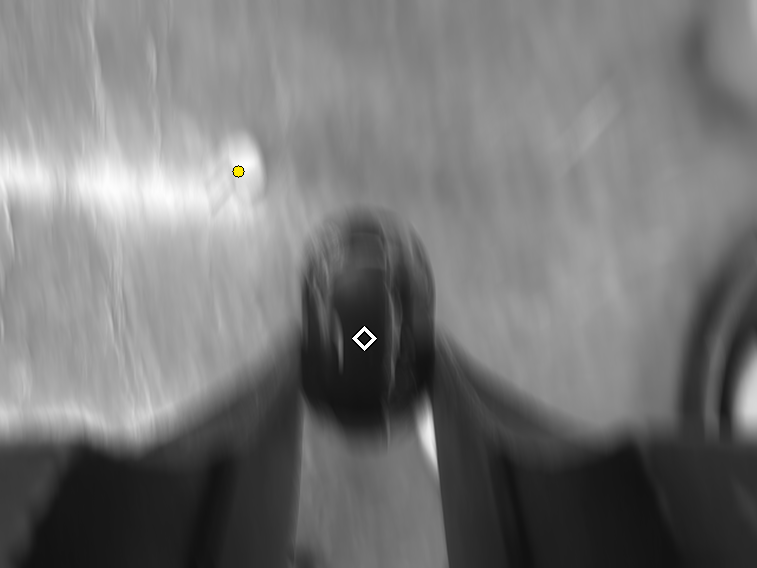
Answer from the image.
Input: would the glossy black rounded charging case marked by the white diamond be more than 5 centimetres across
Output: no
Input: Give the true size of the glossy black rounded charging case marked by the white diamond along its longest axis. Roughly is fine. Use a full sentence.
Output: The actual length of the glossy black rounded charging case marked by the white diamond is close to 7 centimetres.
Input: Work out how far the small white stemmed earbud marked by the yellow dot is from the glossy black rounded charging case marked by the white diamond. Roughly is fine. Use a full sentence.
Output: The Euclidean distance from the small white stemmed earbud marked by the yellow dot to the glossy black rounded charging case marked by the white diamond measures 13 centimetres.
